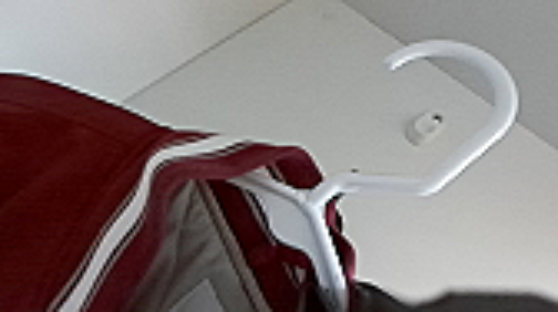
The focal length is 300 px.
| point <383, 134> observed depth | 335 mm. |
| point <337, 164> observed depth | 322 mm. |
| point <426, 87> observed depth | 352 mm. |
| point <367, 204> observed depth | 305 mm. |
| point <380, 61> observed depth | 371 mm. |
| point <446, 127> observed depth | 334 mm. |
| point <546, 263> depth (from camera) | 279 mm. |
